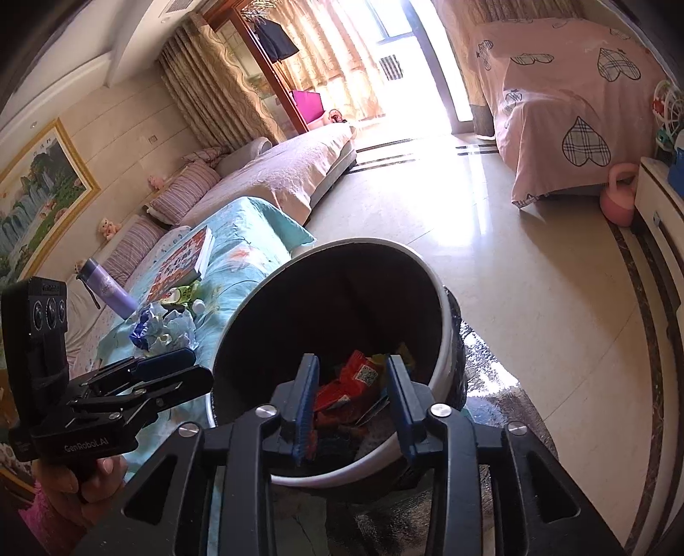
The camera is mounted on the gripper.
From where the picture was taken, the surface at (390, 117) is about 272.5 centimetres away.
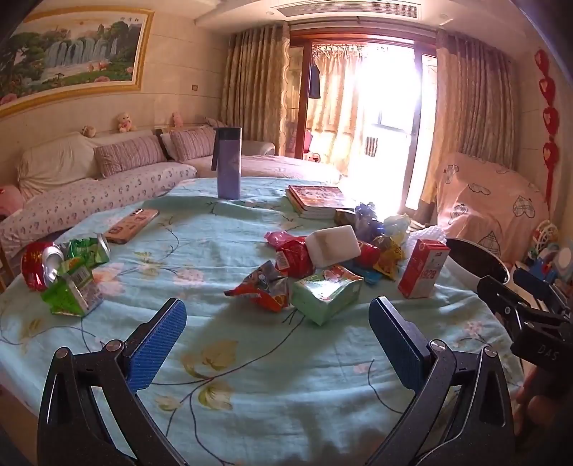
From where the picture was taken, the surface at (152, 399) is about 12.9 centimetres away.
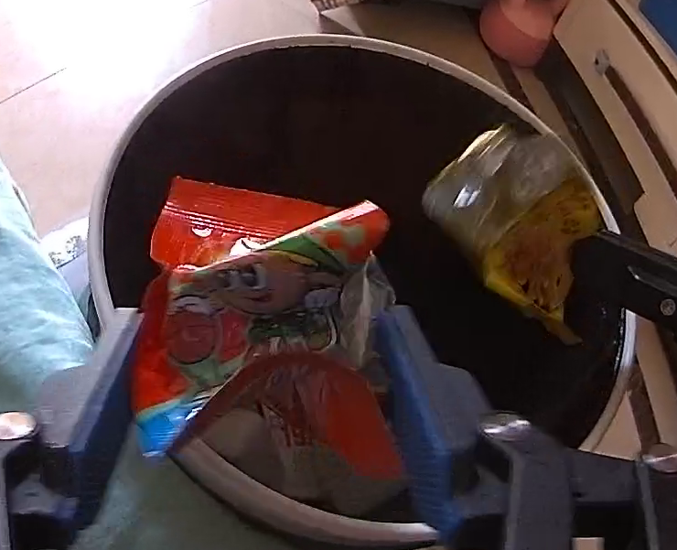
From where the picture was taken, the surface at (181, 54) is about 95.9 centimetres away.
